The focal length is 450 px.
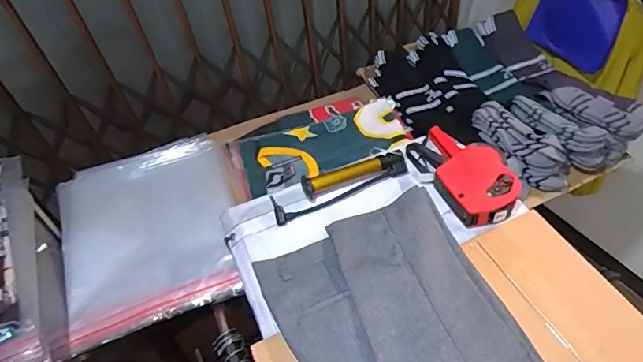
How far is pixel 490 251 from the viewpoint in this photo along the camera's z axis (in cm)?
69.6

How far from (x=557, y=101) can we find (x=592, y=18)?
409 millimetres

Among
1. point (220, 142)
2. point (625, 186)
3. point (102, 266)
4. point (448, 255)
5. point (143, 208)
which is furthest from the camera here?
point (625, 186)

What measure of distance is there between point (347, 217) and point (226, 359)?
31.7 centimetres

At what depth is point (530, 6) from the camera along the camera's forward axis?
1371 millimetres

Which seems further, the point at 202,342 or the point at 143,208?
the point at 202,342

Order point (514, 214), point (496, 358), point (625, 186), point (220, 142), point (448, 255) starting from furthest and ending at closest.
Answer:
point (625, 186) → point (220, 142) → point (514, 214) → point (448, 255) → point (496, 358)

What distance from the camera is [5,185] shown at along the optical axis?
0.794 meters

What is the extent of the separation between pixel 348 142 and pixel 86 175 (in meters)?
0.573

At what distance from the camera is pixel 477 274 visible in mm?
654

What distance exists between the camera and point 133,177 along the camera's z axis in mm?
1035

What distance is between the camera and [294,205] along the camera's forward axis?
80.1 cm

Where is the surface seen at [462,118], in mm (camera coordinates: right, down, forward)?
(351, -154, 1092)

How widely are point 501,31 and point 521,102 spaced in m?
0.293

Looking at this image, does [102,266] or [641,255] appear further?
[641,255]

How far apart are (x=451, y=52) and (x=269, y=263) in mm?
789

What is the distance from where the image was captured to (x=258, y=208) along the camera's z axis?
31.99 inches

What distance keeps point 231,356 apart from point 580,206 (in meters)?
1.381

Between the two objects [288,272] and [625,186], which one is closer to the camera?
[288,272]

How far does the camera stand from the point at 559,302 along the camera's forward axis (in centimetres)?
63.0

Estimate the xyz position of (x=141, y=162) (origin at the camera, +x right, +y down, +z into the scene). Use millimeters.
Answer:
(-401, -41, 1060)

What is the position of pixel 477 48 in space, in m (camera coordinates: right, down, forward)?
(0.422, -0.358, 1.190)

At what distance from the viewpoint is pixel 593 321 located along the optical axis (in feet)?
1.991
